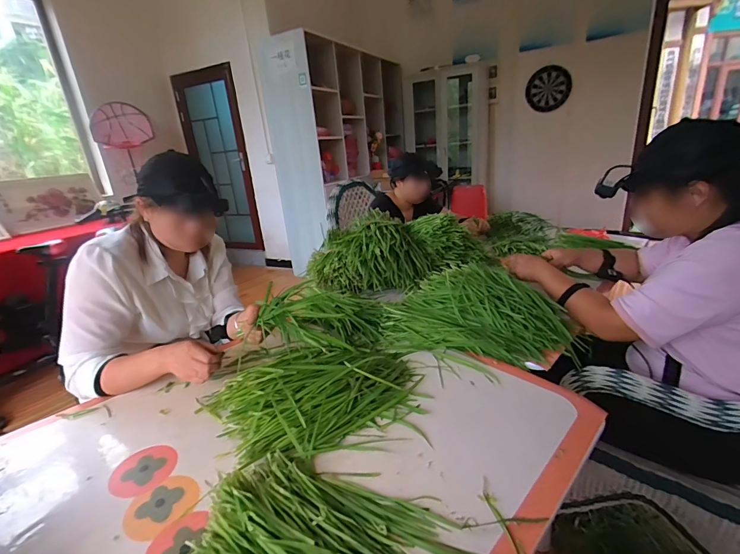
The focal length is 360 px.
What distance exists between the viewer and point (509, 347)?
2.575 ft

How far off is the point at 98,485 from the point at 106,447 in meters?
0.09

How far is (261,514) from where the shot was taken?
460 mm

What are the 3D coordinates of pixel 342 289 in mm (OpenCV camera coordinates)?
(-87, 39, 1152)

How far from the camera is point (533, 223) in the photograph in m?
1.72

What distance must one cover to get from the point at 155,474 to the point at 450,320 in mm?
633

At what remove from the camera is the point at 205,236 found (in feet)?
2.99

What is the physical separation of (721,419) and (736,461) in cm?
18.1

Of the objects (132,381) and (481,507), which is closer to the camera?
(481,507)

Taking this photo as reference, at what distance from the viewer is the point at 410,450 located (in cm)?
57.4

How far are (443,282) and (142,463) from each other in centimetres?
75.1

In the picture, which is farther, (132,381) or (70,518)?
(132,381)

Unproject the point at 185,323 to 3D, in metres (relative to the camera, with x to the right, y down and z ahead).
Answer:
(-0.479, 0.121, 0.943)

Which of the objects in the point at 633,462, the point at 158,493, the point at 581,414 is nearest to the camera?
the point at 158,493

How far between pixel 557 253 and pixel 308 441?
97.0 cm

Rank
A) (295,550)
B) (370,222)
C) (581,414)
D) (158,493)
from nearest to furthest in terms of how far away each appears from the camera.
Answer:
(295,550), (158,493), (581,414), (370,222)

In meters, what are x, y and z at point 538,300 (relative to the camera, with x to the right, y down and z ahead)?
(0.405, 0.056, 0.875)

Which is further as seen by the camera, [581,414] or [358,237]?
[358,237]

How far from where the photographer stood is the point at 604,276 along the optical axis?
3.748 feet

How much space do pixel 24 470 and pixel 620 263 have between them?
62.90 inches

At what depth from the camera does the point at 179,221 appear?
2.805ft

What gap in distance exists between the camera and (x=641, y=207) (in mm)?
939

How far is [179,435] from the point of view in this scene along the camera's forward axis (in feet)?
2.12
